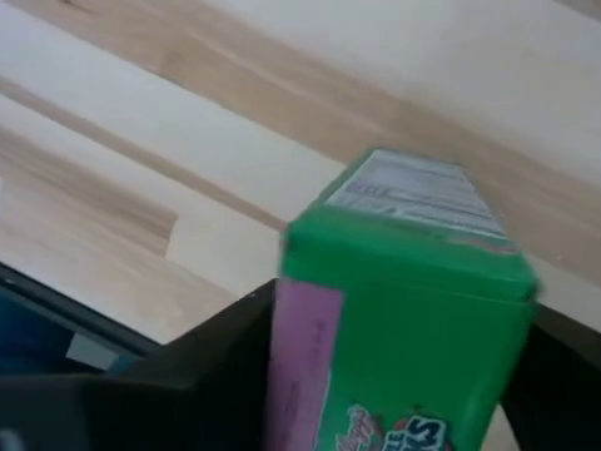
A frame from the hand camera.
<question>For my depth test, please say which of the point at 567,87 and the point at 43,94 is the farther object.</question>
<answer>point at 43,94</answer>
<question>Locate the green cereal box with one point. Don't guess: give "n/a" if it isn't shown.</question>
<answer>405,318</answer>
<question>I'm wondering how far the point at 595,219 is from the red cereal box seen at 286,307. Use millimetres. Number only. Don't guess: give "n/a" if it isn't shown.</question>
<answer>n/a</answer>
